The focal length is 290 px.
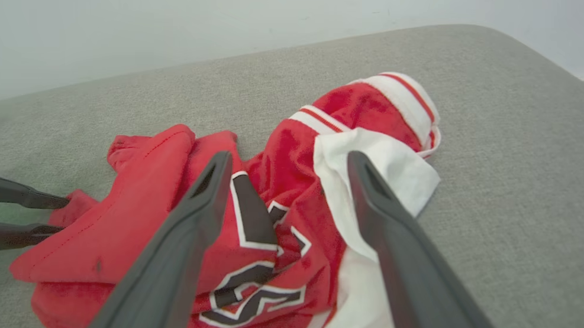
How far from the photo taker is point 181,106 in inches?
12.33

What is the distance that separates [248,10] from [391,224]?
0.541 metres

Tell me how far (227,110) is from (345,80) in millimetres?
132

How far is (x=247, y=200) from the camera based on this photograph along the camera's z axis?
0.154 metres

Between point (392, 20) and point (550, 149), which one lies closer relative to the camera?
point (550, 149)

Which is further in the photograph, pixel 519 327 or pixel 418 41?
pixel 418 41

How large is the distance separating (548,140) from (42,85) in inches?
32.69

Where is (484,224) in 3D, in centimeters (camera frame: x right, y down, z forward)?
(12.4, 3.9, 18.9)

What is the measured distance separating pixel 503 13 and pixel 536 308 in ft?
2.120

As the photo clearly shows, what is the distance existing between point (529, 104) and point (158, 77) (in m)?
0.429

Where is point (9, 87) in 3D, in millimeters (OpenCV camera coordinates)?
(-610, -163, 575)

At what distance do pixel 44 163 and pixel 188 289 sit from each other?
0.301 metres

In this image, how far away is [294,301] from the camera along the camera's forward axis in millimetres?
145

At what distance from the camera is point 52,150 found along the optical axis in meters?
0.287

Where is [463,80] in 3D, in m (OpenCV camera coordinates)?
(0.177, -0.086, 0.294)

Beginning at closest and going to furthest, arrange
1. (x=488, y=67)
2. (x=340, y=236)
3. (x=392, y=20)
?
(x=340, y=236) → (x=488, y=67) → (x=392, y=20)

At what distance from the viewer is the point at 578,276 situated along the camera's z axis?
0.162 meters

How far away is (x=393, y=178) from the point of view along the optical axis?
0.164 meters

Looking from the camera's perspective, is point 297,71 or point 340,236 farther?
point 297,71

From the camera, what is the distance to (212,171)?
9.6cm

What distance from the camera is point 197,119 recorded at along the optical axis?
0.293m

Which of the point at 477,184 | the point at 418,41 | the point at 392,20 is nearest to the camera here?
the point at 477,184

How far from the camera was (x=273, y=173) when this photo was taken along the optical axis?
6.19 inches
